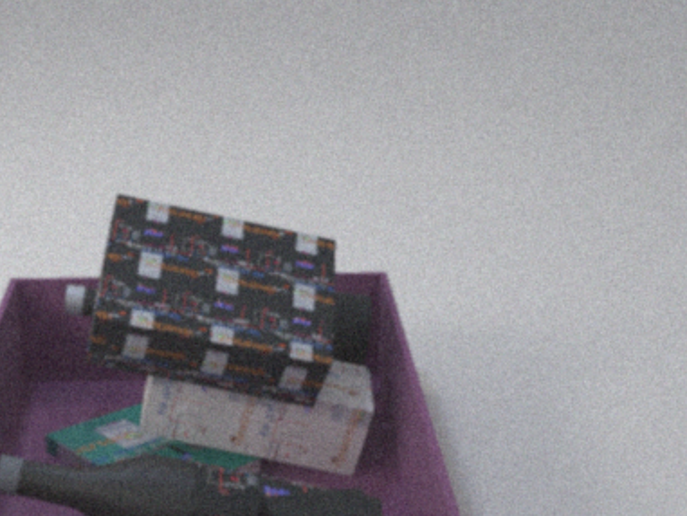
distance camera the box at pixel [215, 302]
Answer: 4.4 feet
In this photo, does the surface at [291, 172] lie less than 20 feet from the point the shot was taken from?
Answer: yes
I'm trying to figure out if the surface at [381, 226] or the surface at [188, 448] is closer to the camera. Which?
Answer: the surface at [188, 448]
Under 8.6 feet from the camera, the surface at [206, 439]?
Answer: yes
